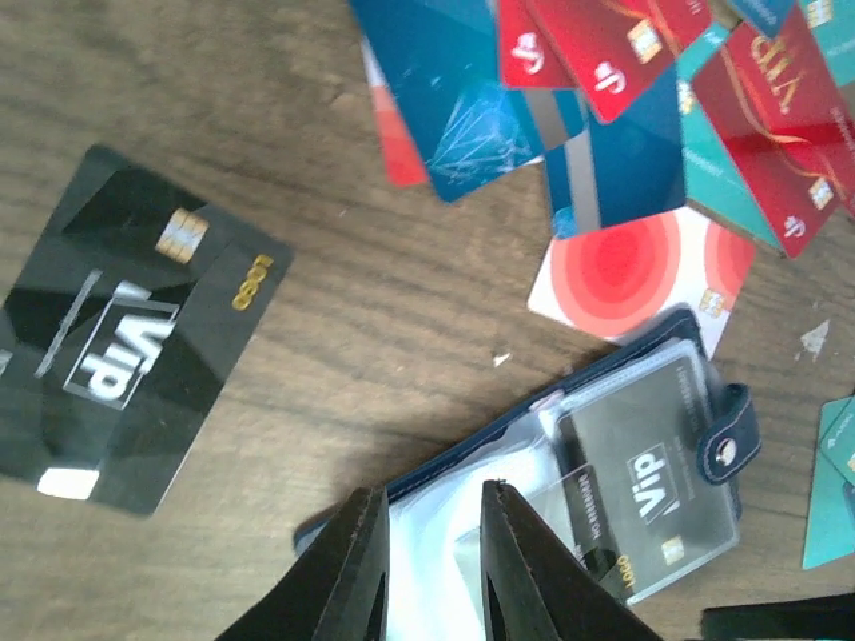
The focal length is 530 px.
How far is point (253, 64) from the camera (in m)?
0.131
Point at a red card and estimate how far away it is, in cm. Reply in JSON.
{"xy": [772, 103], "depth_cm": 18.7}
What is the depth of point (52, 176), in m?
0.122
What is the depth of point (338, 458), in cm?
16.0
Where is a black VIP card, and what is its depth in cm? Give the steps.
Pixel: (140, 294)
Endpoints: (36, 487), (194, 196)
Span in the image = sqrt((194 - 36)^2 + (487 - 196)^2) = 331 px
Real span ≈ 8.6 cm
Depth = focal length * real span / span in the image = 530 * 8.6 / 331 = 13.8 cm
